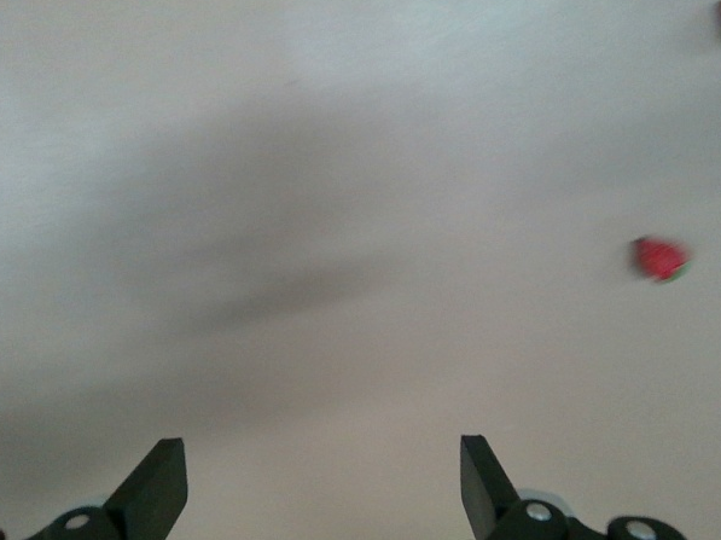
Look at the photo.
| nearest to cam (the spot at 615,70|the spot at 704,273) | The spot at 615,70. |
| greater camera distance (the spot at 524,58, the spot at 645,424) | The spot at 645,424. |
| depth at the spot at 460,191 | 353 mm. |
| the spot at 658,122-the spot at 611,383 closer to camera | The spot at 658,122. |
| line length the spot at 611,383 to the spot at 645,424 | 62 mm. |
| the spot at 524,58 / the spot at 615,70 distance | 64 mm. |
